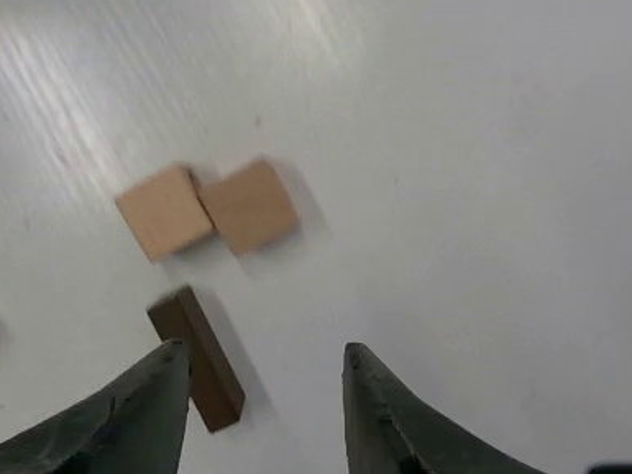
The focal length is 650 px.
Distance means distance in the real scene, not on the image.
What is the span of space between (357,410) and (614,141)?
0.227m

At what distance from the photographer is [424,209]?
0.287m

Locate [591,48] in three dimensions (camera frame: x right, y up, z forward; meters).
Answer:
(0.116, 0.079, 0.281)

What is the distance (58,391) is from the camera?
0.292m

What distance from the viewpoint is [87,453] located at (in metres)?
0.080

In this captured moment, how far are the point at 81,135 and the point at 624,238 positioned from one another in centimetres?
24.3

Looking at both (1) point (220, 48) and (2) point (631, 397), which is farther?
(2) point (631, 397)

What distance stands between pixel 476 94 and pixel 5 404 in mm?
256

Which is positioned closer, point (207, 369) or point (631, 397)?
point (207, 369)

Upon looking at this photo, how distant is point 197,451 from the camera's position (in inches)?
11.71

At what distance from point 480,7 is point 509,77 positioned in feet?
0.104

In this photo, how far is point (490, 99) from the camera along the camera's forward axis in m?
0.283

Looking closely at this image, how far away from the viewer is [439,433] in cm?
9.1

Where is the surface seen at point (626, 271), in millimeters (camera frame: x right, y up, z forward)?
(138, -16, 292)

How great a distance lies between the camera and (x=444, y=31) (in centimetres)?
27.9

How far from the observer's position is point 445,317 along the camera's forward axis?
29.3 centimetres

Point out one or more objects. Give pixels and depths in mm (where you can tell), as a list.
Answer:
- tan cubes (210,204): 254 mm
- dark brick (196,358)
